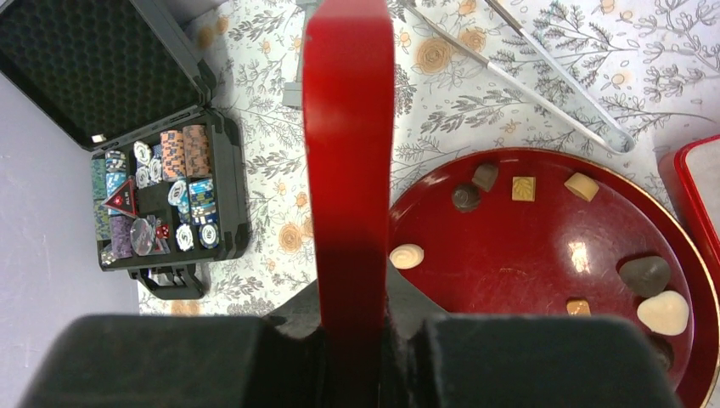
Q: Please compute the straight-line distance between the spot at pixel (509, 158) and the plate at (516, 246).
A: approx. 86 mm
Q: Could you estimate how far the spot at pixel (399, 32) is from the camera?
A: approx. 419 mm
Q: Is the lid at (348, 127) or is the plate at (516, 246) the farther one from the camera?
A: the plate
Q: How far is the spot at pixel (410, 252) beyond the spot at pixel (522, 183) as seen from the camera?
A: approx. 59 mm
Q: Based on this photo, what's the distance between the lid at (348, 127) and the spot at pixel (588, 28)?
A: approx. 378 mm
Q: What is the direct line distance between the spot at pixel (509, 66) and the spot at pixel (410, 252)?
A: approx. 214 mm
